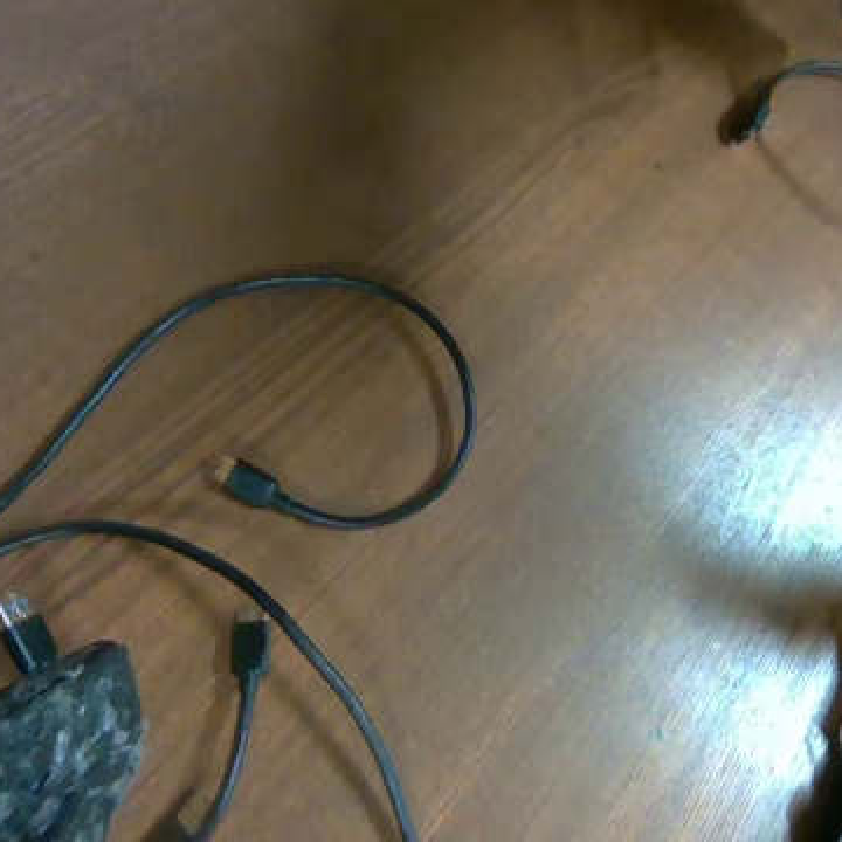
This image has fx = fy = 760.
- How far ahead, along the approach direction, is the small plug at (x=29, y=639) from the gripper fingers? In inches, please. Tell me briefly.
- Close to 6.1 inches.
- For alignment with the small plug at (x=29, y=639), would you move the gripper left or right? Tell me briefly.
- Going by the photo, left.
